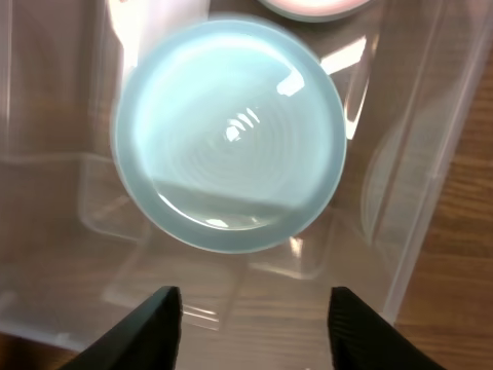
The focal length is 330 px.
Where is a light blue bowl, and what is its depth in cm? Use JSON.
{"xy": [229, 126], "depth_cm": 29.0}
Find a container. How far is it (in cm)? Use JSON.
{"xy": [51, 257], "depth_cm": 35.8}
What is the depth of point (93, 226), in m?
0.344
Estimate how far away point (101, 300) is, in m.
0.361
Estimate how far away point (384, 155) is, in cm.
29.4
